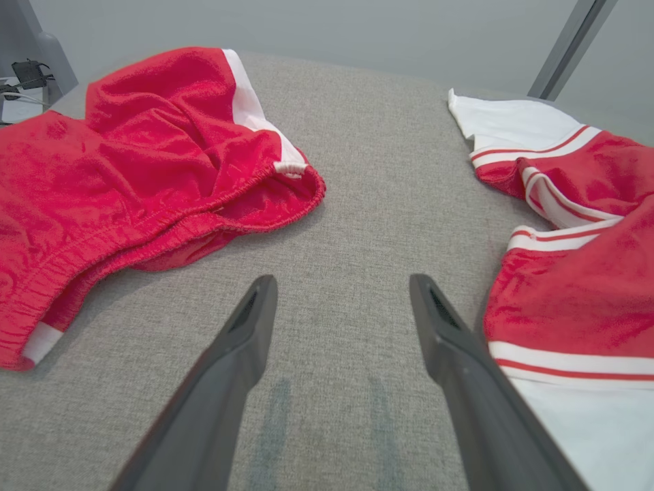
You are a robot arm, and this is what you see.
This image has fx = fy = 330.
Checking pixel <427, 444> against pixel <313, 33>, the farther from the camera turns out to be pixel <313, 33>.
From where the picture was taken, the shirt at <631, 273> is about 17.3 centimeters away.
The distance separating pixel <427, 444> and the shirt at <631, 273> is roughly 15.0 centimeters.
